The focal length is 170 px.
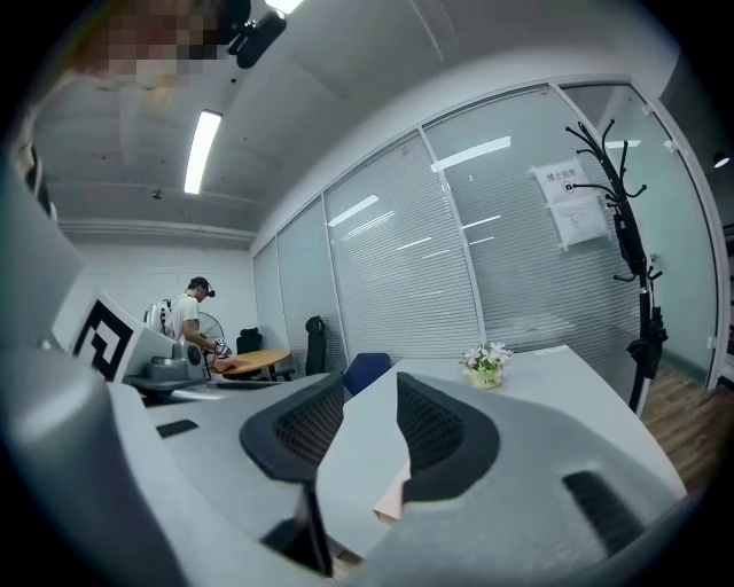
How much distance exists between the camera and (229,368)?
1.42 meters

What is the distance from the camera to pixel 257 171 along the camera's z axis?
223.7 centimetres

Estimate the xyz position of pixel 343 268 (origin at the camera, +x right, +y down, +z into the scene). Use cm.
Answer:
(-21.5, -16.1, 143.4)

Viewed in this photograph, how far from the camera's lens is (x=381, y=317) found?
1226mm

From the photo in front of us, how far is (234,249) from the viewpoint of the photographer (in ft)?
8.93

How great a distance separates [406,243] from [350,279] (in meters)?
0.54

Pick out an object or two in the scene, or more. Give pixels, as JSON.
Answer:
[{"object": "person", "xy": [194, 321]}, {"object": "folder", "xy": [395, 500]}]

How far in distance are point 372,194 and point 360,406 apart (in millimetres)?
1363

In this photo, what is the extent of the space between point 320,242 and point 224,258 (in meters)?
2.36

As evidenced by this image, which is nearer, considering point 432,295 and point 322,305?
point 432,295

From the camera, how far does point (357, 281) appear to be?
1.35 m

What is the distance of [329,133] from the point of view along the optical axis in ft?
5.07

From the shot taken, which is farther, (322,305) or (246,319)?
(246,319)

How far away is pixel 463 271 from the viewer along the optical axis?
0.89 meters

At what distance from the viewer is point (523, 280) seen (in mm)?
706

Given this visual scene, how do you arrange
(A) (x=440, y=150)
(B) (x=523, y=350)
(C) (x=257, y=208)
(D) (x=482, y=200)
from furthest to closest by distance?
(C) (x=257, y=208), (A) (x=440, y=150), (D) (x=482, y=200), (B) (x=523, y=350)

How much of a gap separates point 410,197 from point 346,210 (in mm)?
575

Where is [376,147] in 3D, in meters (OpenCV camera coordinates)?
(0.062, -1.134, 1.162)
